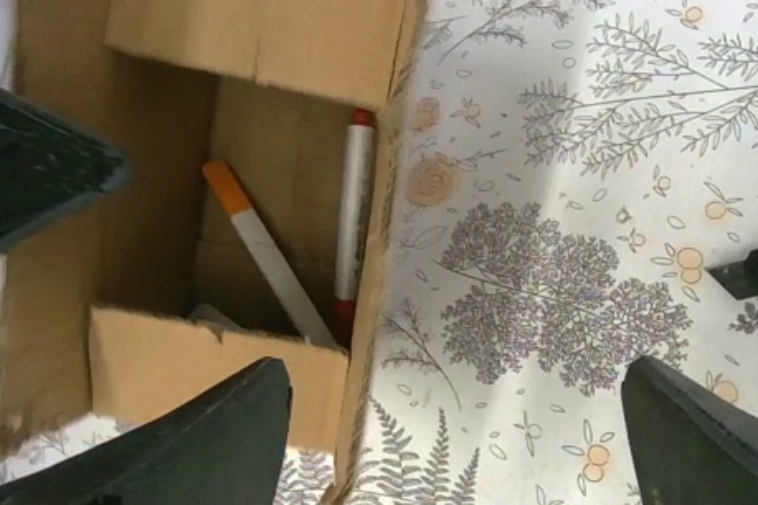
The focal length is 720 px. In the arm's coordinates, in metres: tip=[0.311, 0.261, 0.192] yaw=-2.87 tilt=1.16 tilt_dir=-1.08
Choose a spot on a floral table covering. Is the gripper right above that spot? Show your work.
Floral table covering: pixel (727, 53)
Going straight down, the gripper lands at: (649, 414)
Offset right in the picture ≈ 0.047 m
Offset up in the picture ≈ 0.160 m
Picture right, in the arm's axes = (cos(yaw), sin(yaw)) = (cos(-2.87), sin(-2.87)) = (-0.963, -0.268)
Picture up, in the arm's axes = (-sin(yaw), cos(yaw)) = (0.268, -0.963)
Move = offset right × picture right + offset up × picture up = 0.047 × (-0.963, -0.268) + 0.160 × (0.268, -0.963) = (-0.002, -0.167) m
Target = tip + move = (0.311, 0.261) + (-0.002, -0.167) = (0.309, 0.094) m
Distance to move = √((-0.002)² + (-0.167)²) = 0.167 m
Lined up (within 0.02 m)? 0.167 ≥ 0.02, so no
